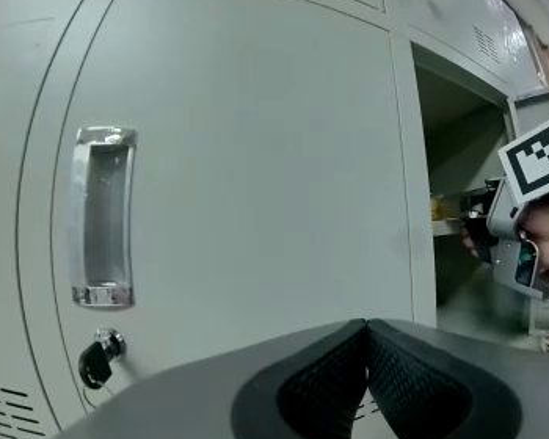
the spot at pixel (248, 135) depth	6.3 inches.
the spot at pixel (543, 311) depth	8.0 inches.
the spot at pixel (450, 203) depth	9.0 inches.
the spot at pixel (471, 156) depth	14.3 inches.
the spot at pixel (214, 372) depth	3.0 inches.
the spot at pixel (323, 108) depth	6.7 inches.
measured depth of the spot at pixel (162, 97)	5.9 inches.
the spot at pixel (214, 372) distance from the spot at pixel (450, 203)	11.2 inches.
